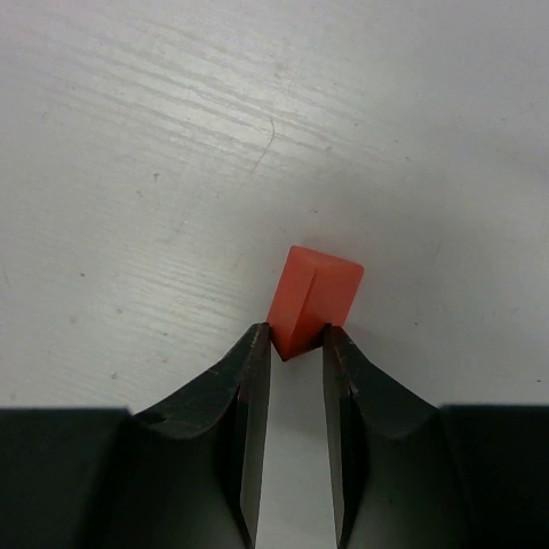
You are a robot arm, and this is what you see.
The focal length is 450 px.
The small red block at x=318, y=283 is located 2 cm from the end effector's fingertips.
